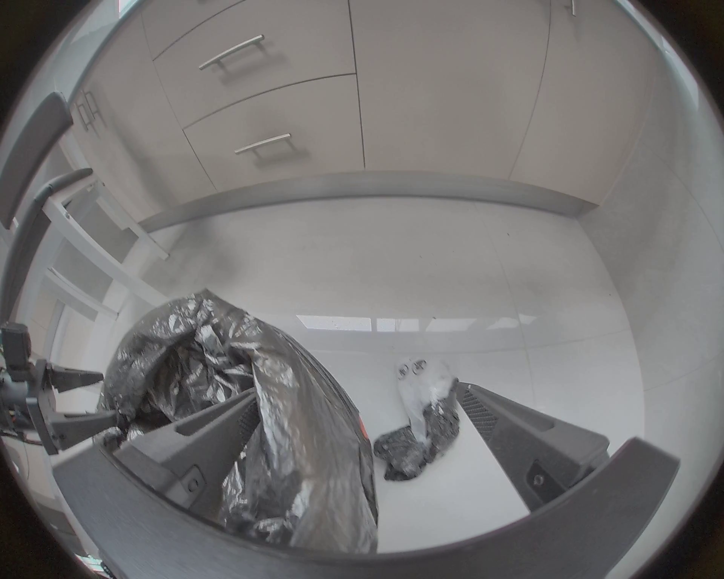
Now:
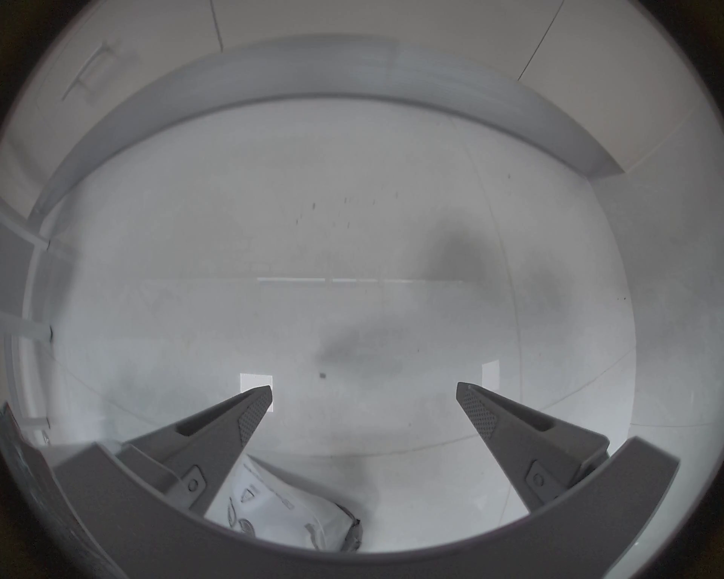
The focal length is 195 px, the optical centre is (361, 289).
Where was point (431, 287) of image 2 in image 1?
[471, 287]
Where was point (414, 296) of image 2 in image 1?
[464, 290]
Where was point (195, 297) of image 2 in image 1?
[372, 291]
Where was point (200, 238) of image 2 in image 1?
[368, 267]
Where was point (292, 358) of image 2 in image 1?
[421, 312]
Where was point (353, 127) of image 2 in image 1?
[426, 218]
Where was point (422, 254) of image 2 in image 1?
[466, 275]
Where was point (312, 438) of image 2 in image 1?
[431, 345]
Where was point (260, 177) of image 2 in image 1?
[391, 243]
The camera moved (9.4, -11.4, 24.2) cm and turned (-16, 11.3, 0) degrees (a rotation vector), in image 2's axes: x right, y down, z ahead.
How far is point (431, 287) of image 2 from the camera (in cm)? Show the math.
In image 1: (471, 287)
Lens distortion: too large to triangulate
Depth ≈ 16.8 cm
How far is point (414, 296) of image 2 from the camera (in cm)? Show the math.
In image 1: (464, 290)
Lens distortion: too large to triangulate
Depth ≈ 16.5 cm
